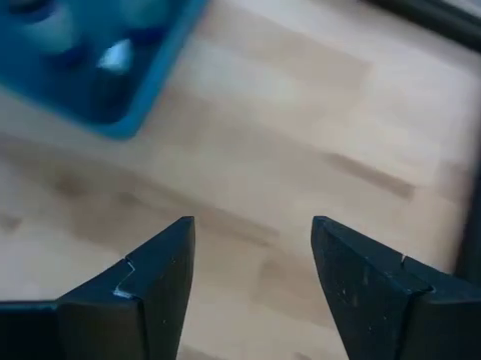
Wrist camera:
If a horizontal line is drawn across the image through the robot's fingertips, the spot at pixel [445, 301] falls below it.
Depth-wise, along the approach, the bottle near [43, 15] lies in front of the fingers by 10.8 centimeters.
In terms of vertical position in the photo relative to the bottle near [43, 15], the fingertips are further down.
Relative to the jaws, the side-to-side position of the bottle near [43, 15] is 11.7 centimeters left.
